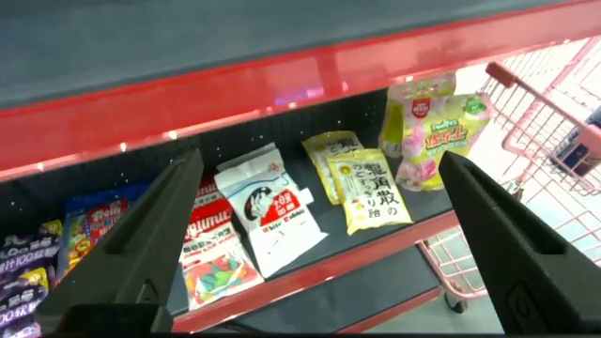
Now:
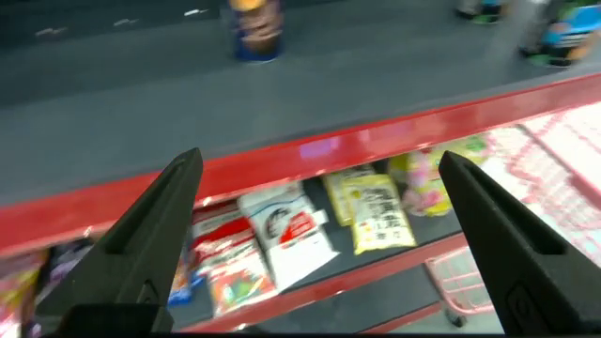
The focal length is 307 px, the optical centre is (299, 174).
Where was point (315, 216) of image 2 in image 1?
[300, 195]
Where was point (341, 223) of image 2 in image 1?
[331, 201]
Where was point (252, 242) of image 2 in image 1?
[228, 226]
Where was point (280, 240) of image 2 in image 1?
[261, 222]
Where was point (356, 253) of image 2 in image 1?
[349, 232]
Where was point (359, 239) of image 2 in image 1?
[351, 218]
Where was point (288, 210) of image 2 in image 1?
[271, 189]
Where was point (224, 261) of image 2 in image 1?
[198, 248]
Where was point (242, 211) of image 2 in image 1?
[220, 192]
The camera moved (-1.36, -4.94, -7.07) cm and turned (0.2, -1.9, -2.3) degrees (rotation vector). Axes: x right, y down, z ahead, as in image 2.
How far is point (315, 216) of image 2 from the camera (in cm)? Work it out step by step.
Match in image 1: (300, 195)
Lens distortion: small
Without the rotation = (300, 195) rotated by (-0.2, 1.9, 2.3) degrees = (309, 196)
Parallax in y = 196 - 216 = -20 px
Pixels from centre = 196 - 174 = 22 px
Depth = (focal length * move down - pixels from centre * move ahead) / parallax = (307 * (-4.94) - 22 * (-7.07)) / (-20) = (-1516.58 - (-155.54)) / (-20) = -1361.04 / (-20) = 68.1 cm
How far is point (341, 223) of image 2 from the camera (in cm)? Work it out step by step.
Match in image 1: (331, 201)
Lens distortion: small
Without the rotation = (331, 201) rotated by (-0.2, 1.9, 2.3) degrees = (340, 204)
Parallax in y = 204 - 223 = -19 px
Pixels from centre = 204 - 174 = 30 px
Depth = (focal length * move down - pixels from centre * move ahead) / parallax = (307 * (-4.94) - 30 * (-7.07)) / (-19) = (-1516.58 - (-212.1)) / (-19) = -1304.48 / (-19) = 68.7 cm
